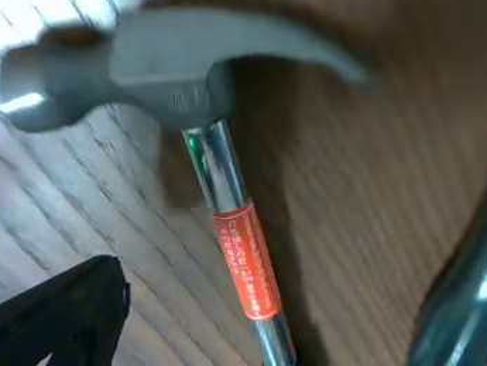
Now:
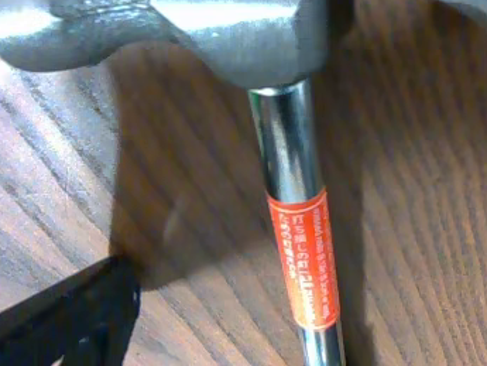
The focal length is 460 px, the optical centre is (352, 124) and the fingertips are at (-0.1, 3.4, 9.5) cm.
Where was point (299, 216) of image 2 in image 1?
[233, 221]
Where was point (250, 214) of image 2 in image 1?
[203, 233]
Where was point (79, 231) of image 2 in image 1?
[66, 260]
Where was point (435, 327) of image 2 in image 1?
[371, 318]
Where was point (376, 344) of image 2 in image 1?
[324, 340]
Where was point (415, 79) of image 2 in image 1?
[310, 116]
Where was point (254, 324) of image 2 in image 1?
[217, 332]
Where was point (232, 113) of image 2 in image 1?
[178, 154]
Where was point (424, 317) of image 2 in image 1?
[360, 310]
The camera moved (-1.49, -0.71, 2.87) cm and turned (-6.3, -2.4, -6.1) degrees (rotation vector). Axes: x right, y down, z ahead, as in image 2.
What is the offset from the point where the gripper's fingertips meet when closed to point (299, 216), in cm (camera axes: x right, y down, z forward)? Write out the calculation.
Match in image 1: (233, 221)
Lens distortion: small
Without the rotation = (233, 221) rotated by (6.3, 2.4, 6.1) degrees = (248, 157)
Disparity in y = 157 - 216 = -59 px
Pixels from centre = 157 - 124 = 33 px
Depth = (focal length * move down - pixels from centre * move ahead) / disparity = (460 * (-0.71) - 33 * 2.87) / (-59) = (-326.6 - 94.71) / (-59) = -421.31 / (-59) = 7.1 cm
Right of the camera = (x - centre x) * depth / focal length = (299 - 352) * 7.1 / 460 = -0.8 cm
Down from the camera = (y - centre y) * depth / focal length = (216 - 124) * 7.1 / 460 = 1.4 cm
Offset = (right, down, depth) - fingertips = (-0.8, 1.4, 7.1) - (-0.1, 3.4, 9.5) = (-0.7, -2.0, -2.4) cm
Would the fingertips close on that exact spot? no
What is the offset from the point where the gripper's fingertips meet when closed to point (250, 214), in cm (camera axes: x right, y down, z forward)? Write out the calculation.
Match in image 1: (203, 233)
Lens distortion: small
Without the rotation = (203, 233) rotated by (6.3, 2.4, 6.1) degrees = (219, 165)
Disparity in y = 165 - 214 = -49 px
Pixels from centre = 165 - 124 = 41 px
Depth = (focal length * move down - pixels from centre * move ahead) / disparity = (460 * (-0.71) - 41 * 2.87) / (-49) = (-326.6 - 117.67) / (-49) = -444.27 / (-49) = 9.1 cm
Right of the camera = (x - centre x) * depth / focal length = (250 - 352) * 9.1 / 460 = -2.0 cm
Down from the camera = (y - centre y) * depth / focal length = (214 - 124) * 9.1 / 460 = 1.8 cm
Offset = (right, down, depth) - fingertips = (-2.0, 1.8, 9.1) - (-0.1, 3.4, 9.5) = (-1.9, -1.6, -0.4) cm
Would the fingertips close on that exact spot? maybe
